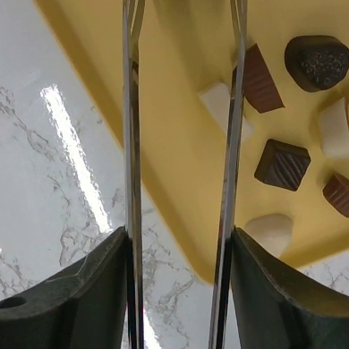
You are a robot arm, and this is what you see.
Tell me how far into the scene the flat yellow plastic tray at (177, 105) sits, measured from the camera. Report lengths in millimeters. 211mm.
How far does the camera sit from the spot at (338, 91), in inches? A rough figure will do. 8in.
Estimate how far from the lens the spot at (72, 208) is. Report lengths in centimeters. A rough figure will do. 24cm.
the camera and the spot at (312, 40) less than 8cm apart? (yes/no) No.
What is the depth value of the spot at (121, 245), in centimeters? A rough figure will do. 12cm.
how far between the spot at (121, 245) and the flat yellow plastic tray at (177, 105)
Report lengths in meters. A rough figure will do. 0.11m.
